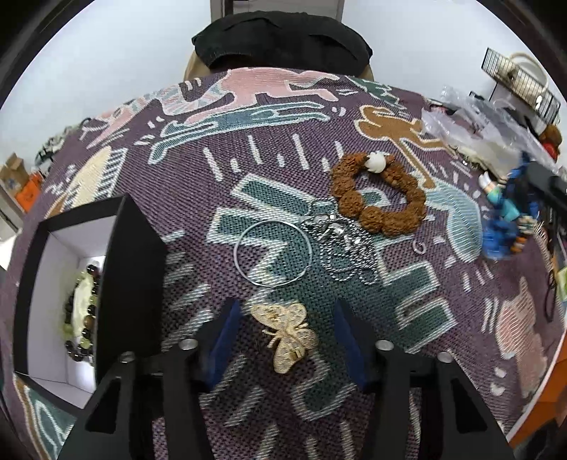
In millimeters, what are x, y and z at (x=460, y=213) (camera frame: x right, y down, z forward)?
(188, -35, 177)

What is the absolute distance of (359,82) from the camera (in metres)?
0.318

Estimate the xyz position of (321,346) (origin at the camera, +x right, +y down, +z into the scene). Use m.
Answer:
(0.021, 0.058, 0.116)

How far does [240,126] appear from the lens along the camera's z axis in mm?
224

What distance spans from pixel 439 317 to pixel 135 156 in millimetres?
339

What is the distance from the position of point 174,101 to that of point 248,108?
5.83 inches

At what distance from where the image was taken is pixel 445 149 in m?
0.244

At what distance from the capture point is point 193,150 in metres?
0.200

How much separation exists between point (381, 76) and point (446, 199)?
3.631 ft

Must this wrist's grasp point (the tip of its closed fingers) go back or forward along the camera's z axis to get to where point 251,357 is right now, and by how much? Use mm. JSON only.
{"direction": "back", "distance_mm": 20}

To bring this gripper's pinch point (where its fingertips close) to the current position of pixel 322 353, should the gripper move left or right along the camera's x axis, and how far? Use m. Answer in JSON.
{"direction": "right", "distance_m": 0.021}

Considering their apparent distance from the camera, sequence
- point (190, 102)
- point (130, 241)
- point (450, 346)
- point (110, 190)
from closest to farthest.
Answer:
1. point (130, 241)
2. point (450, 346)
3. point (110, 190)
4. point (190, 102)

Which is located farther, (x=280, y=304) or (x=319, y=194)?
(x=319, y=194)

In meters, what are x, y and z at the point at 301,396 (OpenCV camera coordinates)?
(0.009, 0.083, 0.100)

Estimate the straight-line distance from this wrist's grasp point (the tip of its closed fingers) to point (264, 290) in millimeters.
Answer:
15

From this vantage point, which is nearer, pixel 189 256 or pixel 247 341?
pixel 247 341

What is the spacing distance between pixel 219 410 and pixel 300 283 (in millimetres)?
93

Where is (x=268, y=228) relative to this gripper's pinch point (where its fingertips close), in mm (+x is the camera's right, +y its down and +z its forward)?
(-11, -47, 23)

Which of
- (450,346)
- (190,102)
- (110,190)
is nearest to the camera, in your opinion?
(450,346)

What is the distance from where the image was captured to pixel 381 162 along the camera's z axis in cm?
16.2

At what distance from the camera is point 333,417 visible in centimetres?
9.3

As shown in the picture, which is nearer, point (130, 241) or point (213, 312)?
point (130, 241)

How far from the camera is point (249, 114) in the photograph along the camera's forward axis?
0.240m

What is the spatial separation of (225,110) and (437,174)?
28.6 cm

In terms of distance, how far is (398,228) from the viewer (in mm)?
143

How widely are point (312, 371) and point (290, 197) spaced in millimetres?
126

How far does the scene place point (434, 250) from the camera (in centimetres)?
15.2
